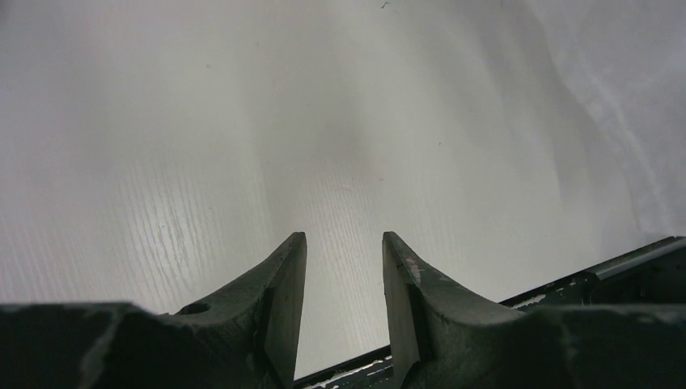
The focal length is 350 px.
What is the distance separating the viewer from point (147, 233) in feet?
0.856

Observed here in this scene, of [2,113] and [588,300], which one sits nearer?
[2,113]

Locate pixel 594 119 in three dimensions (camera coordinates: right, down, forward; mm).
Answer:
(283, -88, 398)

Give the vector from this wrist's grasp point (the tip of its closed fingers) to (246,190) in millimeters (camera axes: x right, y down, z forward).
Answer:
(-81, -23, 133)

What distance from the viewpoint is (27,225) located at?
238mm

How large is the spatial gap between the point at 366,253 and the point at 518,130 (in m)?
0.209

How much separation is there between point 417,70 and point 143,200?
0.849ft

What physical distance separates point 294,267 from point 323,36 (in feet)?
0.806

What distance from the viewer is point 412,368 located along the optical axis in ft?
0.262

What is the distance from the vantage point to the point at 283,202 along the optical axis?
0.292m

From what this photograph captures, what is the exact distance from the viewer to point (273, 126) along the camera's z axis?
0.947ft

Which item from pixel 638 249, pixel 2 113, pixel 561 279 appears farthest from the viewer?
pixel 638 249

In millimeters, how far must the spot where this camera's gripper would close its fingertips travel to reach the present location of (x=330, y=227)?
156

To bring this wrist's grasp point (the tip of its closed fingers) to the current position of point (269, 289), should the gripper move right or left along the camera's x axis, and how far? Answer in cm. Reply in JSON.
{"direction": "left", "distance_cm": 1.7}

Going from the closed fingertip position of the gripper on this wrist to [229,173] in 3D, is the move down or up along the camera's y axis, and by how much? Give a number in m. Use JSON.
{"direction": "up", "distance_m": 0.037}

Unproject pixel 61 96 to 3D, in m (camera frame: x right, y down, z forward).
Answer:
(-0.202, -0.070, 0.244)

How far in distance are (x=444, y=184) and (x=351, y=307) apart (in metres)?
0.145

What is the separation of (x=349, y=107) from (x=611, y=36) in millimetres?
341

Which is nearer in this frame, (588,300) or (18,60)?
(18,60)

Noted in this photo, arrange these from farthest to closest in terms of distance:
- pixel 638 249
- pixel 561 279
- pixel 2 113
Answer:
pixel 638 249 → pixel 561 279 → pixel 2 113

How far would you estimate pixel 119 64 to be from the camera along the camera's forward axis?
25.5 centimetres

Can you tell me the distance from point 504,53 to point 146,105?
0.338 m

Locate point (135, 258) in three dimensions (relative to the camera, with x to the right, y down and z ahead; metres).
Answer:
(-0.159, 0.047, 0.258)

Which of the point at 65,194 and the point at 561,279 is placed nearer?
the point at 65,194

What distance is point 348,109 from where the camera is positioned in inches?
12.14

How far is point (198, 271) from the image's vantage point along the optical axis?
272 mm

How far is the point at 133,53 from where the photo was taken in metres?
0.258
